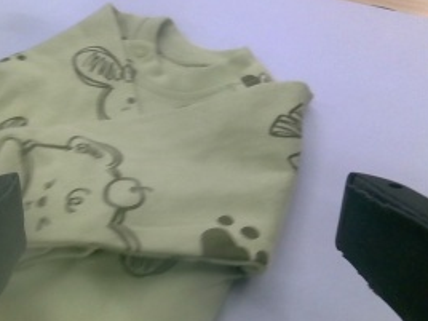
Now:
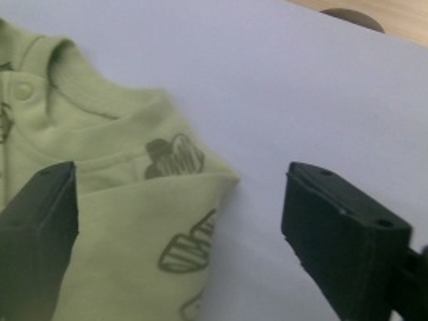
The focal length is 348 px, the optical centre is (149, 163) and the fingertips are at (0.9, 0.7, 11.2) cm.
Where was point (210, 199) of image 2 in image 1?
[300, 96]
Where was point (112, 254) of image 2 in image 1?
[234, 131]
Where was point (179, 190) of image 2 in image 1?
[278, 89]
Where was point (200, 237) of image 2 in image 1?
[296, 117]
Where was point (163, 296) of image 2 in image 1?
[275, 150]
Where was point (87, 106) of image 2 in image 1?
[187, 61]
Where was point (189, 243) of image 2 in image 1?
[289, 120]
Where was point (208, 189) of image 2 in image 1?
[298, 90]
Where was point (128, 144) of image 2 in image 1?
[227, 78]
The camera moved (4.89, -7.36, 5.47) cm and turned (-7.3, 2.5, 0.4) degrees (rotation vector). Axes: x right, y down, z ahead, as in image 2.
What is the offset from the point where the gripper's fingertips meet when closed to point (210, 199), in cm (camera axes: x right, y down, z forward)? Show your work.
Match in image 1: (300, 96)
Lens distortion: small
Without the rotation = (300, 96) rotated by (7.3, -2.5, -0.4) degrees = (286, 49)
Parallax in y = 49 - 199 = -150 px
Pixels from centre = 49 - 163 = -114 px
Depth = (focal length * move down - pixels from centre * move ahead) / parallax = (348 * (-7.36) - (-114) * 5.47) / (-150) = (-2561.28 - (-623.58)) / (-150) = -1937.7 / (-150) = 12.9 cm
Right of the camera = (x - centre x) * depth / focal length = (210 - 149) * 12.9 / 348 = 2.3 cm
Down from the camera = (y - centre y) * depth / focal length = (199 - 163) * 12.9 / 348 = 1.3 cm
From the fingertips = (right, down, depth) - fingertips = (2.3, 1.3, 12.9) - (0.9, 0.7, 11.2) = (1.4, 0.6, 1.7) cm
If I closed now, would that point be between the fingertips? maybe
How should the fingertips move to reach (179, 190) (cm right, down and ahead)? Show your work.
Match in image 1: (278, 89)
Lens distortion: small
Without the rotation = (278, 89) rotated by (7.3, -2.5, -0.4) degrees = (265, 42)
Parallax in y = 42 - 190 = -148 px
Pixels from centre = 42 - 163 = -121 px
Depth = (focal length * move down - pixels from centre * move ahead) / parallax = (348 * (-7.36) - (-121) * 5.47) / (-148) = (-2561.28 - (-661.87)) / (-148) = -1899.41 / (-148) = 12.8 cm
Right of the camera = (x - centre x) * depth / focal length = (179 - 149) * 12.8 / 348 = 1.1 cm
Down from the camera = (y - centre y) * depth / focal length = (190 - 163) * 12.8 / 348 = 1.0 cm
From the fingertips = (right, down, depth) - fingertips = (1.1, 1.0, 12.8) - (0.9, 0.7, 11.2) = (0.2, 0.3, 1.6) cm
If I closed now, would that point be between the fingertips? maybe
